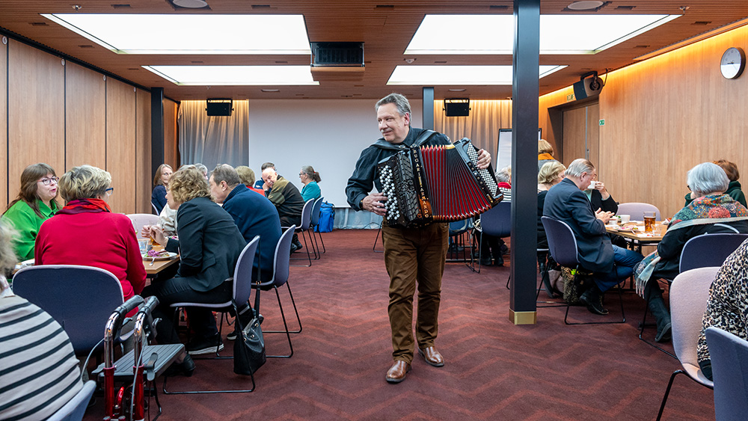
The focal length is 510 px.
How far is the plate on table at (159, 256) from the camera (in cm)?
325.0
